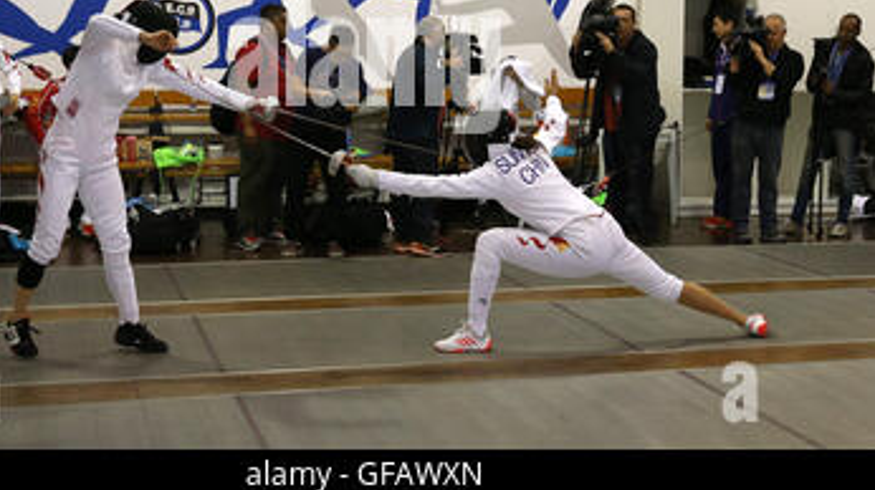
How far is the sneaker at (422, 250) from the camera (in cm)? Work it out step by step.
Opposite edges: (404, 247), (440, 252)
Actual span across the line of sight: about 22.5 cm
Span in the image = sqrt((440 - 404)^2 + (252 - 247)^2) = 36 px
Focal length: about 1200 px
Depth = focal length * actual span / span in the image = 1200 * 22.5 / 36 = 750.0 cm
